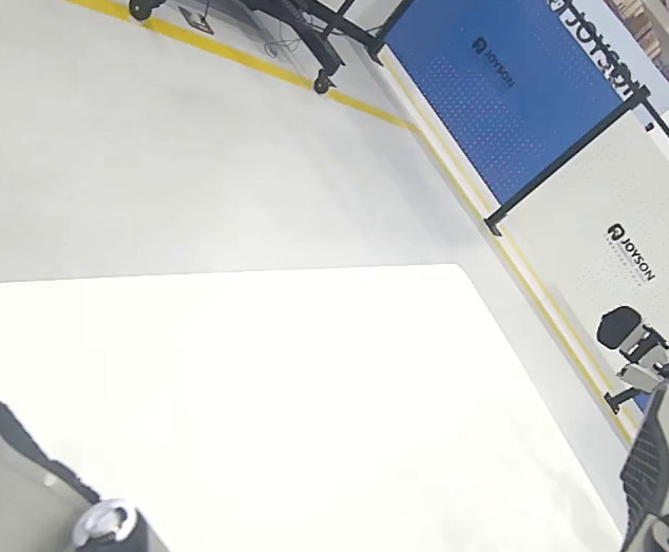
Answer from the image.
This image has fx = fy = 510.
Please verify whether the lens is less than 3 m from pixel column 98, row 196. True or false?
true
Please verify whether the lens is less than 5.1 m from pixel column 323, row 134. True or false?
true
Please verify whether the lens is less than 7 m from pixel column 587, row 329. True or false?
true
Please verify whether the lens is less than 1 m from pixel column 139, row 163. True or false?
false
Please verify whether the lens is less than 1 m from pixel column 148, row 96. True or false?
false
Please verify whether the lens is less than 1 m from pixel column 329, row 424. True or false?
true
